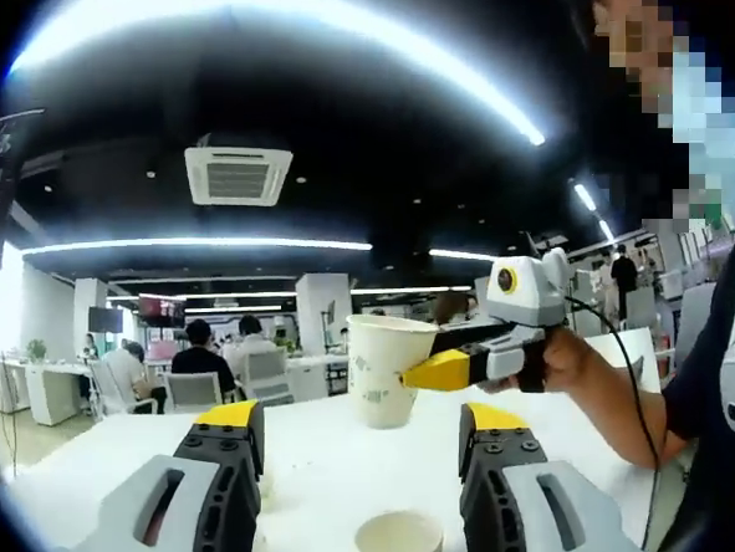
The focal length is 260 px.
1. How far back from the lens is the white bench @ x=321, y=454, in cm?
50 cm
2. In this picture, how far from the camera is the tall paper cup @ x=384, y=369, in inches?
7 in
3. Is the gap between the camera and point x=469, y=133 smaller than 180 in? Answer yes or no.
yes
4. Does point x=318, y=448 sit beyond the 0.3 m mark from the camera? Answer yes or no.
yes
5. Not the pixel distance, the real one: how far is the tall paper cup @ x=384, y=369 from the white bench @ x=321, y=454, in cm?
49 cm
